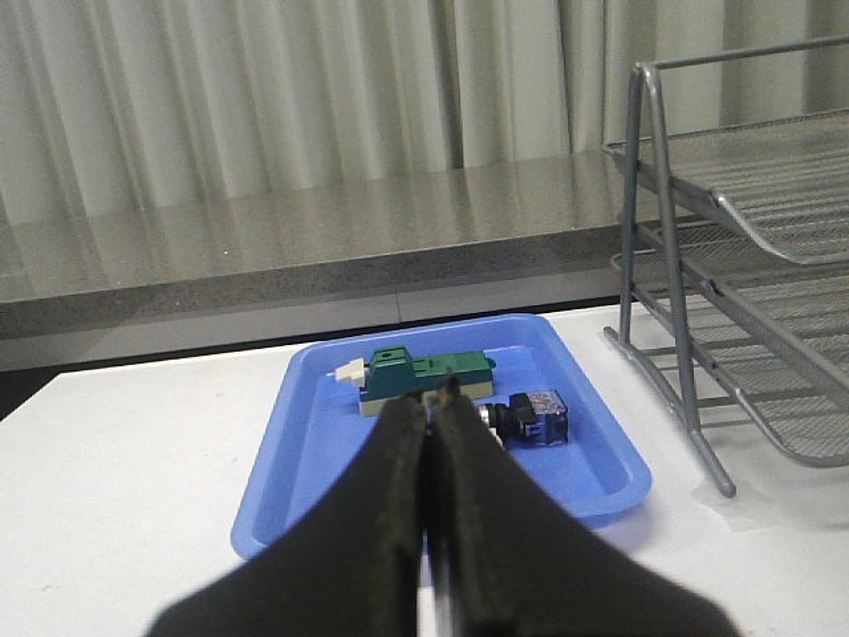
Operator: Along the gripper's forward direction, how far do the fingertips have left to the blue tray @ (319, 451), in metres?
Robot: Approx. 0.348 m
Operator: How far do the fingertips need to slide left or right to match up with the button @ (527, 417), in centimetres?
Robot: 8.0 cm to the right
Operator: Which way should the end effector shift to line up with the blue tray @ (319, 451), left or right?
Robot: Left
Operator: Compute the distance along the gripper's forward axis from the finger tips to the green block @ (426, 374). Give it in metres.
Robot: Approx. 0.402 m
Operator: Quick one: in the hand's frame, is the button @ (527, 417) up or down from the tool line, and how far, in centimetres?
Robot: 18.4 cm down
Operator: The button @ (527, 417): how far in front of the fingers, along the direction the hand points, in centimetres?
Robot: Approx. 32.1 cm
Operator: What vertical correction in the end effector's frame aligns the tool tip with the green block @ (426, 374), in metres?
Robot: 0.191 m down
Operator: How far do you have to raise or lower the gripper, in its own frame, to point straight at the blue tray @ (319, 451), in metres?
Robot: 0.230 m down
